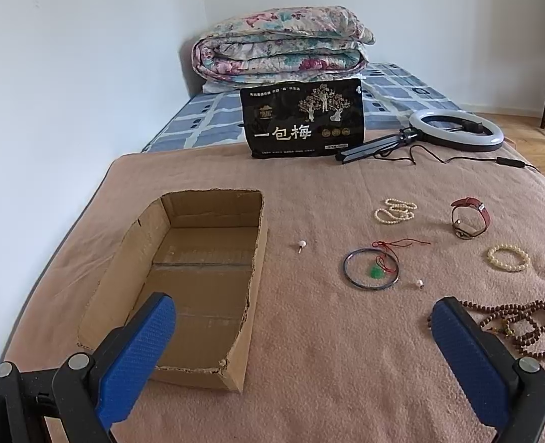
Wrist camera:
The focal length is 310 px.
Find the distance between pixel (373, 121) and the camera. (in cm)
~77.0 centimetres
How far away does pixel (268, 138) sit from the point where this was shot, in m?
~0.606 metres
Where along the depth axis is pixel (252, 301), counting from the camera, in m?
~0.301 metres
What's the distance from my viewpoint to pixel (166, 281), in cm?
~38.7 centimetres
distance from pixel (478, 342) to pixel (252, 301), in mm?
~246 millimetres
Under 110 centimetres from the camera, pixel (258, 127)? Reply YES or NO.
YES
